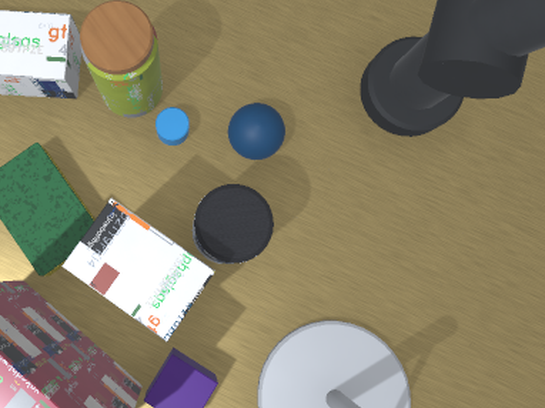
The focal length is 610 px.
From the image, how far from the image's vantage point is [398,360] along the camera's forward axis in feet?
2.05

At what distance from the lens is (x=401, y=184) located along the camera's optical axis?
2.148 ft

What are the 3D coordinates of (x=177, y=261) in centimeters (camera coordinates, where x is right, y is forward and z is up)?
(-7.1, 45.2, -4.3)

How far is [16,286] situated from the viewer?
0.54 m

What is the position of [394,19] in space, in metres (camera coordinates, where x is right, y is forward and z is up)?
(0.127, 0.673, 0.197)

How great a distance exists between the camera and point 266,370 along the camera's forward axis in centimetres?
60.1

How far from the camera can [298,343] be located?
60.8 cm

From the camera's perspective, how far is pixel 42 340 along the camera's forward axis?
0.46 meters

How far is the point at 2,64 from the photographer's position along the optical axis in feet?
1.77

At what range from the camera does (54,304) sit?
1.937ft

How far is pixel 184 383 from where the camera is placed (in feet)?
1.82

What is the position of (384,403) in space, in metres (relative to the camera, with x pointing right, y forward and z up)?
(0.105, 0.614, -0.191)
